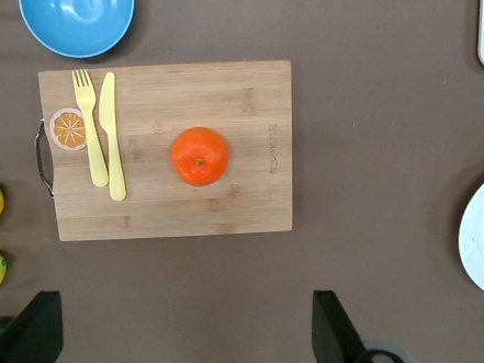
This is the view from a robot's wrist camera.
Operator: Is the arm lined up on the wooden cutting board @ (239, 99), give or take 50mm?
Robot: No.
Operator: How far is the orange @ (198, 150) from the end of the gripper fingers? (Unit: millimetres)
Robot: The gap is 360mm.
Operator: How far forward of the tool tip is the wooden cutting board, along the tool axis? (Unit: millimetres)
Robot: Approx. 408mm.
